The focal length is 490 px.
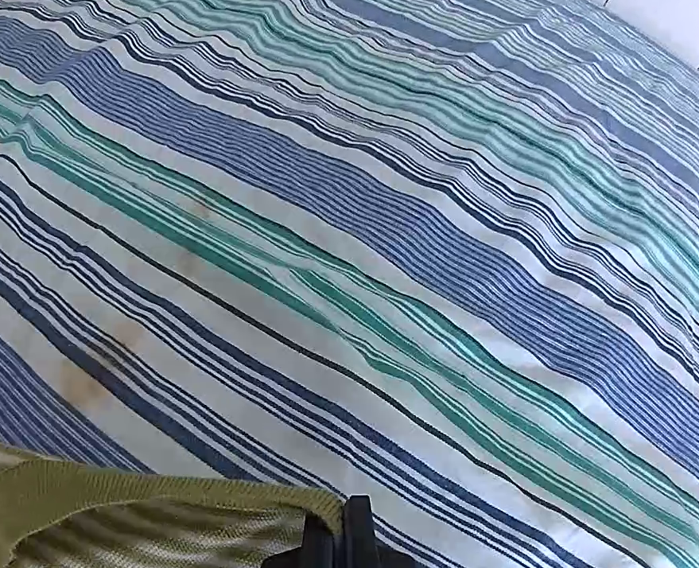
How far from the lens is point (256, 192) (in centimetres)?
24.5

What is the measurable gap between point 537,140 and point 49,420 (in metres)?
0.36

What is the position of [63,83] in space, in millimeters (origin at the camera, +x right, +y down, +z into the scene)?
(-195, -152, 282)

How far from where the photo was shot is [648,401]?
0.22 m

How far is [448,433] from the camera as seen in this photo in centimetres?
18.3

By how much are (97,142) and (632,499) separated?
0.34m

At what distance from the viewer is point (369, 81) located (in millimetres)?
345

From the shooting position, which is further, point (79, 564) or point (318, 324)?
point (318, 324)

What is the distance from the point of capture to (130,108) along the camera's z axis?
0.27 meters

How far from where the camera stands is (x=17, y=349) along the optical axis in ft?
0.55

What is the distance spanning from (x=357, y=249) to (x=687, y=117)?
2.002 feet

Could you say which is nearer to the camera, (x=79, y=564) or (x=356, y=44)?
(x=79, y=564)

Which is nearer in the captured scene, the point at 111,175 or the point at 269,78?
the point at 111,175

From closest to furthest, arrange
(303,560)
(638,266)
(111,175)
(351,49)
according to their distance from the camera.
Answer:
(303,560) < (111,175) < (638,266) < (351,49)

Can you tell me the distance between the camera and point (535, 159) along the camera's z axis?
0.33 metres

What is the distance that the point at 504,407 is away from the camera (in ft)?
0.64

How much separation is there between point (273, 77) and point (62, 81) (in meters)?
0.15

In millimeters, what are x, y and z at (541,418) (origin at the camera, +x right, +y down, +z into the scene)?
(85, 56, 197)

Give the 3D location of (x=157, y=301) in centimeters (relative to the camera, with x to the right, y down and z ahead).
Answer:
(-8.0, 0.5, 19.4)

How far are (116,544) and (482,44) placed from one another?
1.696 ft

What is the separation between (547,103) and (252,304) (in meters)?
0.34

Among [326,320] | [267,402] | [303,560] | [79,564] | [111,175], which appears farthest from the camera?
[111,175]

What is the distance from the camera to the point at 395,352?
201 millimetres
